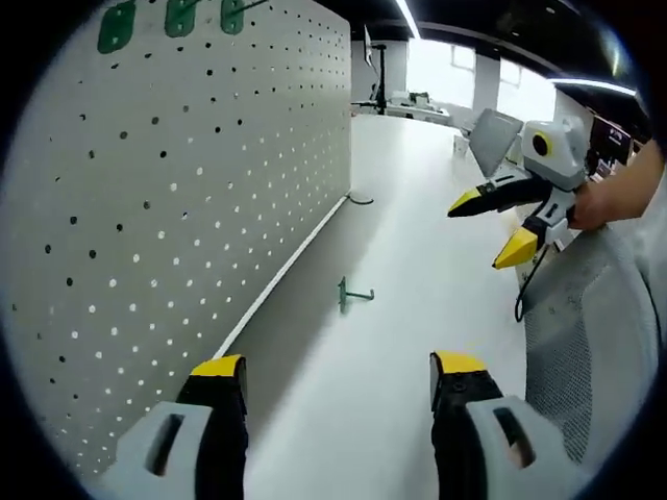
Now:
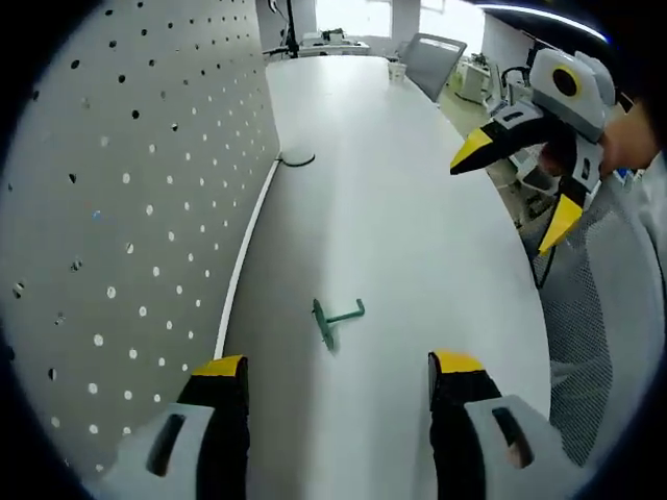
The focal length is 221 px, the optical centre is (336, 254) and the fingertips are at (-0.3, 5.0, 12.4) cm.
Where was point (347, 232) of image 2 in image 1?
[379, 251]
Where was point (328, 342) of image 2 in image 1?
[342, 307]
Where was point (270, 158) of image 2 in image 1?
[340, 192]
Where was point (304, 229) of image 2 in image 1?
[350, 243]
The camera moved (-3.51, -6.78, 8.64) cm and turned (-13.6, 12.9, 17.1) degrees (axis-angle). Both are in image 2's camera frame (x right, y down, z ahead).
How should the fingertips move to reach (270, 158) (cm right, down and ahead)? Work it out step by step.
Match in image 1: (340, 192)
Lens distortion: too large to triangulate
Estimated depth ~ 28.3 cm
Right of the camera ~ -9.3 cm
Down from the camera ~ -13.6 cm
From the fingertips = (right, down, depth) - fingertips = (-9.3, -13.6, 28.3) - (-0.3, 5.0, 12.4) = (-9.0, -18.6, 15.9) cm
Between the fingers? no
